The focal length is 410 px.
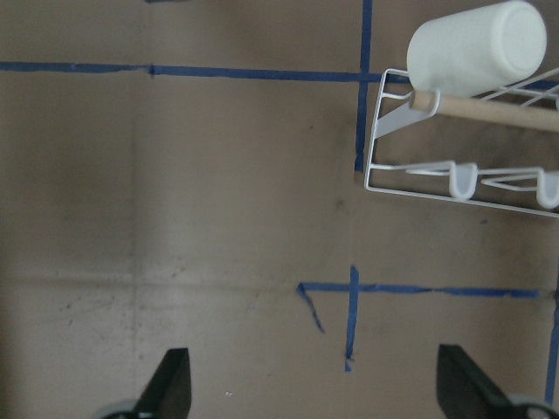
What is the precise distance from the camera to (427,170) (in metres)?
0.451

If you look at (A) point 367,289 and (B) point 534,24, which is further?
(A) point 367,289

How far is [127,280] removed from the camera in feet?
1.535

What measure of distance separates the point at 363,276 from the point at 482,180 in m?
0.171

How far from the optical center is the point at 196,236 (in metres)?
0.464

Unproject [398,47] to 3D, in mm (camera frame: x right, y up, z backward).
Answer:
(129, 178, -446)

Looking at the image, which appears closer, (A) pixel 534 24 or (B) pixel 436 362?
(A) pixel 534 24

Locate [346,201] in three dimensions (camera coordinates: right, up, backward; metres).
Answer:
(0.074, 0.009, -0.460)

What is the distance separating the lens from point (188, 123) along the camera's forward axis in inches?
17.82

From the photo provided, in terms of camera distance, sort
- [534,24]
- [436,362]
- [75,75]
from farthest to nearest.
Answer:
[436,362] → [75,75] → [534,24]

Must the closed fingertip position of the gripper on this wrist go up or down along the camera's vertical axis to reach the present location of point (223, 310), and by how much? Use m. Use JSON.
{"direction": "down", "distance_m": 0.059}

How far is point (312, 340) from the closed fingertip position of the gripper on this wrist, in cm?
32.9

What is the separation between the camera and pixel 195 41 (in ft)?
1.461

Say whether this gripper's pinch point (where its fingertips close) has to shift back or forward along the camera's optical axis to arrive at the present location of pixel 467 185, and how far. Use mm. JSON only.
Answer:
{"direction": "forward", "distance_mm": 142}

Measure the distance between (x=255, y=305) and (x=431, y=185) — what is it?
243 mm

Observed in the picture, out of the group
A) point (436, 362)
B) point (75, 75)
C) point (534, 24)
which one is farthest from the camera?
point (436, 362)

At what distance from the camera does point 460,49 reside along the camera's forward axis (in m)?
0.304

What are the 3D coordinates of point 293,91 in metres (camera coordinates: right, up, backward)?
(0.014, 0.131, -0.450)

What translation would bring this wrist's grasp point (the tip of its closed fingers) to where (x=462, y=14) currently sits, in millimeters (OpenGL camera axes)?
(129, 209, -154)

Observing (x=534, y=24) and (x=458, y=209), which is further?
(x=458, y=209)

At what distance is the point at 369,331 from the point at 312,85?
28.8 cm

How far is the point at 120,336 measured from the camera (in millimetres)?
474

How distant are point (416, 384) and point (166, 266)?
32.4cm

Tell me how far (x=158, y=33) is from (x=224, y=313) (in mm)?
323

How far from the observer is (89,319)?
0.472 m

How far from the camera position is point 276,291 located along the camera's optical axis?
0.469 meters

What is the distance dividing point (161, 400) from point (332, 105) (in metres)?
0.389
